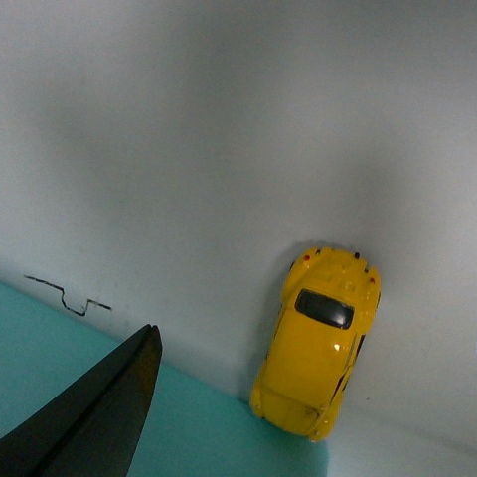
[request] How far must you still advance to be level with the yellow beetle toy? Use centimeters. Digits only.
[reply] 4.8
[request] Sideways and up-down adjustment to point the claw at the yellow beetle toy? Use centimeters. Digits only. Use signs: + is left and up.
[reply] (-0.9, -5.1)
